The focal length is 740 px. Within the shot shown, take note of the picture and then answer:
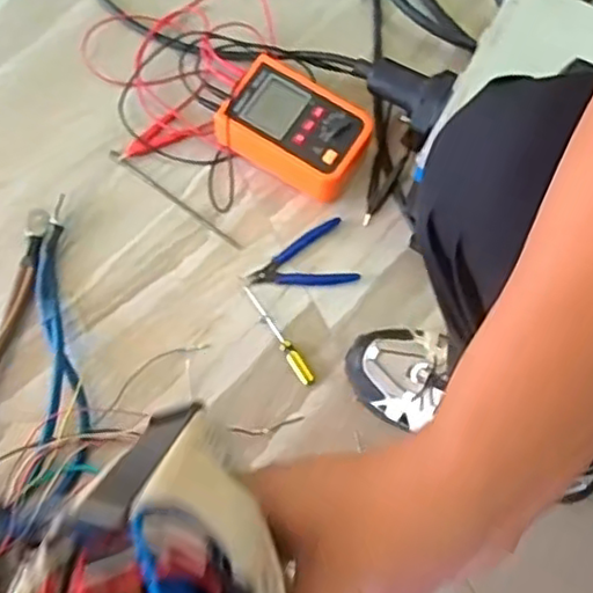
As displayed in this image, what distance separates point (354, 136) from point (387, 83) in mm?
77

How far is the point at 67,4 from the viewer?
978 millimetres

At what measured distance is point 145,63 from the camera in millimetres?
940

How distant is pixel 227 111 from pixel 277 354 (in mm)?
285

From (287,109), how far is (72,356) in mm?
371

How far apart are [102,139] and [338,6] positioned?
1.236 feet

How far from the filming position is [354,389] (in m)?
0.79

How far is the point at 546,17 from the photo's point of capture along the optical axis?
76.4cm

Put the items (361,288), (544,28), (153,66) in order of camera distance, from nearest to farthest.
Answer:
(544,28), (361,288), (153,66)

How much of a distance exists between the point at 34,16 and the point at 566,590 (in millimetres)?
915

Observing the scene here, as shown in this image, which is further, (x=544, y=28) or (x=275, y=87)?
(x=275, y=87)

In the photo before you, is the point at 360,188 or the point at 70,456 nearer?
the point at 70,456

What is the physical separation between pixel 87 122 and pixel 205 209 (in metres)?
0.19

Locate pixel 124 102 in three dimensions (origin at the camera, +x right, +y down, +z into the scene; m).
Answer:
(-0.212, -0.239, 0.926)

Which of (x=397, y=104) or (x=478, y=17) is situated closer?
(x=397, y=104)

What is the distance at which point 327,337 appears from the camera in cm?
83.5

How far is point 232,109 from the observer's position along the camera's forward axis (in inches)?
33.67

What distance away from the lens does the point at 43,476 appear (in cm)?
76.9

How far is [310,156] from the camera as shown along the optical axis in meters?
0.84

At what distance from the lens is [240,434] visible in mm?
792

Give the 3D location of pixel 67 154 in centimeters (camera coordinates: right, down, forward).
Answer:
(-27.8, -17.2, 91.1)

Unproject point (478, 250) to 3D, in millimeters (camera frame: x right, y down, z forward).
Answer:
(88, -22, 356)

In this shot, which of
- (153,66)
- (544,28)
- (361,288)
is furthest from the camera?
(153,66)
